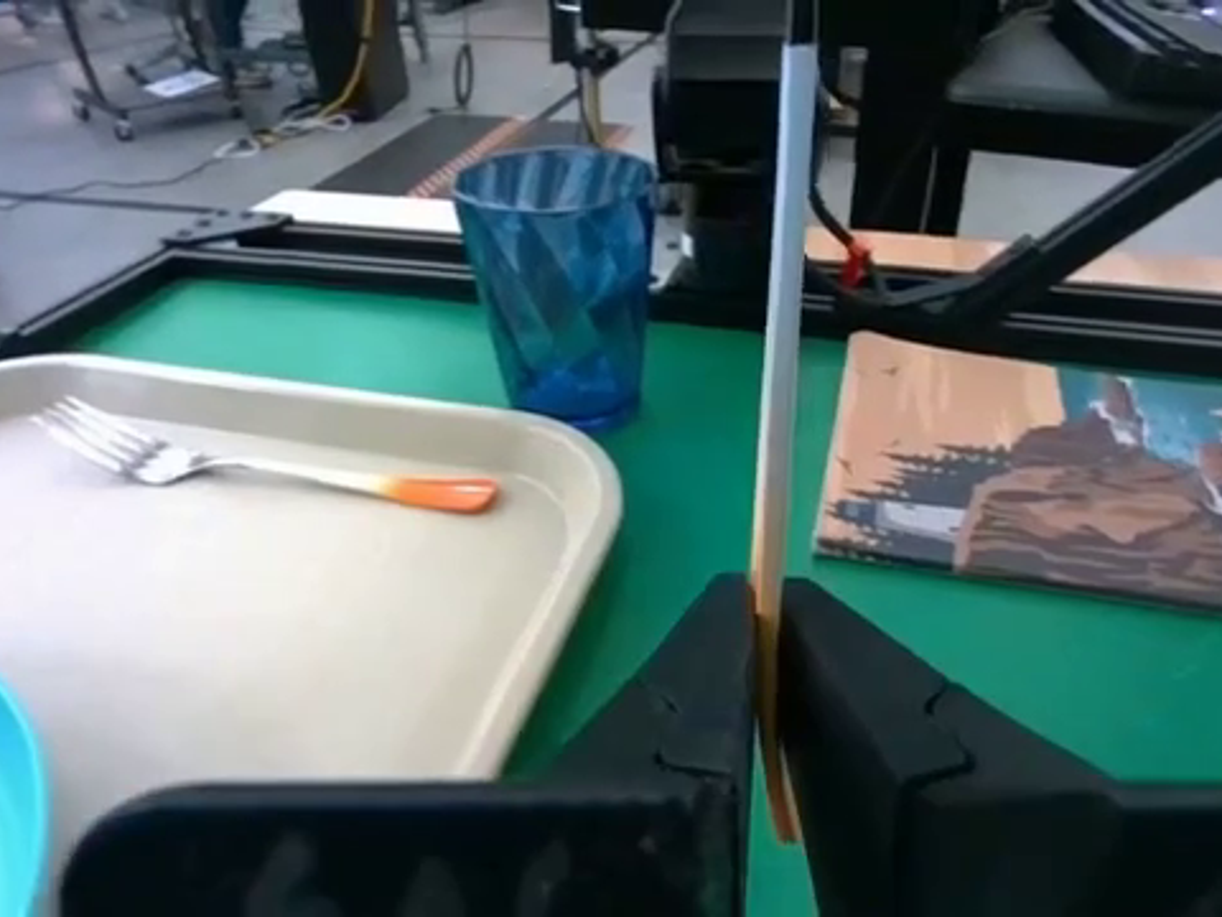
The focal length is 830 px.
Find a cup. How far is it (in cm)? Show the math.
Position in the image: (551, 322)
Edge pixels: (480, 283), (648, 291)
Size in the image = √((648 - 480)² + (291 - 283)²) = 168 px
True size ≈ 7.3 cm
Depth = focal length · true size / size in the image = 830 · 7.3 / 168 = 36.1 cm
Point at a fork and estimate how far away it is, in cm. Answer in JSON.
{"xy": [156, 462], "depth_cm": 37.2}
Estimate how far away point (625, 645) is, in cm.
29.2
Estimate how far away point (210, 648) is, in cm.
28.8
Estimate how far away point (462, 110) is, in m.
4.15
